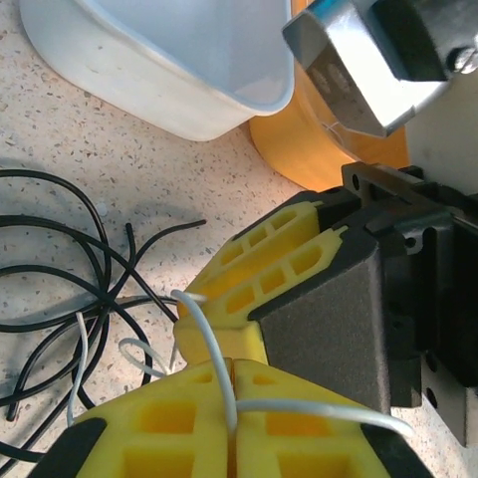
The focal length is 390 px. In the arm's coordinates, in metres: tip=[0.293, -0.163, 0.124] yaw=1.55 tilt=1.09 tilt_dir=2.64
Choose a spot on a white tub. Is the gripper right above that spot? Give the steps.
White tub: pixel (111, 45)
Going straight down, the gripper lands at: (71, 394)
Gap right in the image ≈ -0.026 m, ignoring height (the point only appears right of the landing spot because of the viewpoint)
Gap up in the image ≈ 0.147 m
Image right, in the arm's axes = (cos(yaw), sin(yaw)) = (cos(1.55), sin(1.55)) = (0.021, 1.000)
Image up, in the arm's axes = (-sin(yaw), cos(yaw)) = (-1.000, 0.021)
Move = gap right × image right + gap up × image up = -0.026 × (0.021, 1.000) + 0.147 × (-1.000, 0.021) = (-0.148, -0.023) m
Goal = tip + move = (0.293, -0.163) + (-0.148, -0.023) = (0.145, -0.186) m
Length of the move = √((-0.148)² + (-0.023)²) = 0.150 m
Lined up (within 0.02 m)? 0.150 ≥ 0.02, so no
